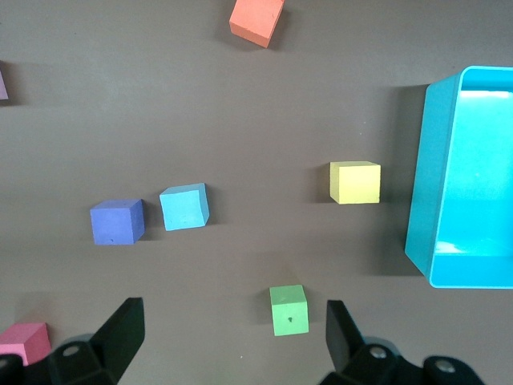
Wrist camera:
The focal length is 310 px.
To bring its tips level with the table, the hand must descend 379 mm.
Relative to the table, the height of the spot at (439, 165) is 80 mm.
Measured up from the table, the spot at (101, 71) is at 0 mm.
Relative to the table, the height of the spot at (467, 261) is 25 mm.
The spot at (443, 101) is 62 mm above the table.
